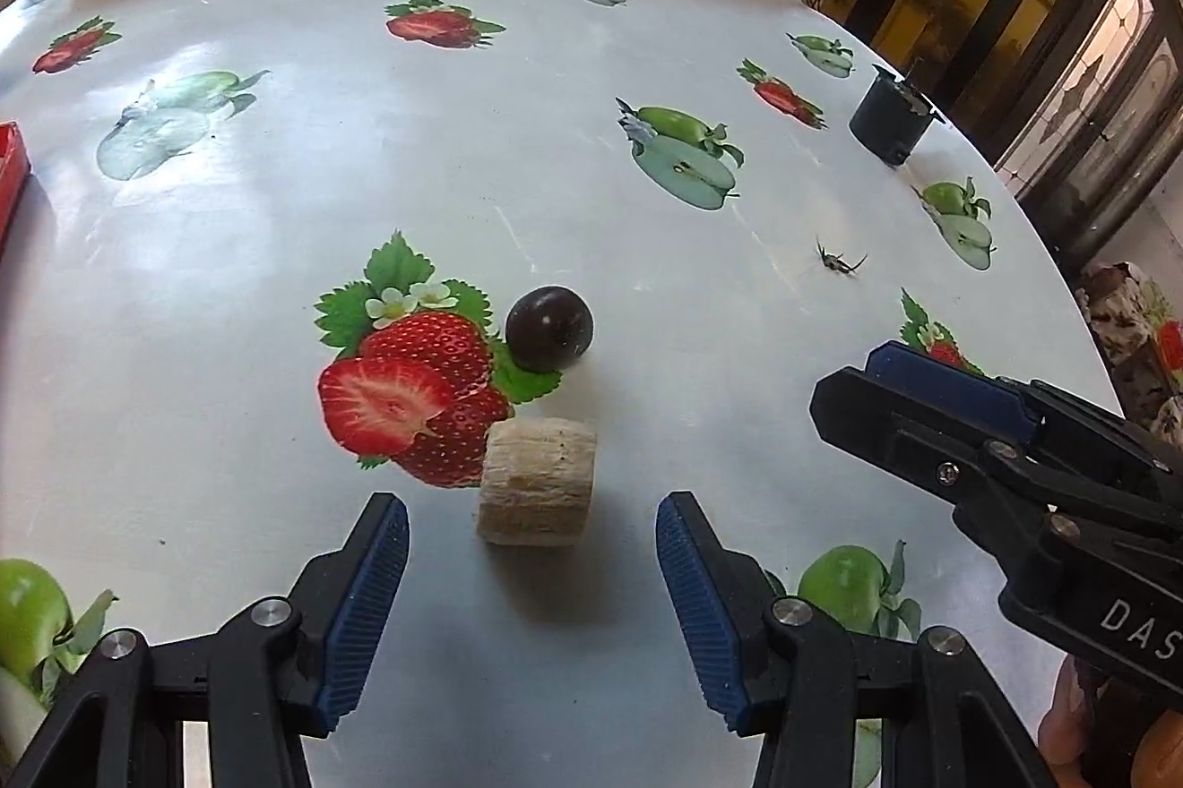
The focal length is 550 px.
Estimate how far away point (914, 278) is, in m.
0.28
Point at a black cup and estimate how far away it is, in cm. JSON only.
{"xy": [887, 121], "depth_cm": 34.1}
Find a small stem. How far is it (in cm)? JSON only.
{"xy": [839, 262], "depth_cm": 25.8}
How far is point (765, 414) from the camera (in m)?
0.19
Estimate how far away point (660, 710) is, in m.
0.13
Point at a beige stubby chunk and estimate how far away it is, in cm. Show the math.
Location: (539, 482)
Edge pixels: (531, 546), (542, 417)
Size in the image = √((542 − 531)² + (546 − 417)²) = 129 px
Real size ≈ 3.2 cm
Depth = focal length × real size / size in the image = 550 × 3.2 / 129 = 13.6 cm
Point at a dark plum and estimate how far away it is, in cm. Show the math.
Location: (548, 328)
Edge pixels: (504, 329), (593, 329)
Size in the image = 593 − 504 = 89 px
Real size ≈ 2.8 cm
Depth = focal length × real size / size in the image = 550 × 2.8 / 89 = 17.3 cm
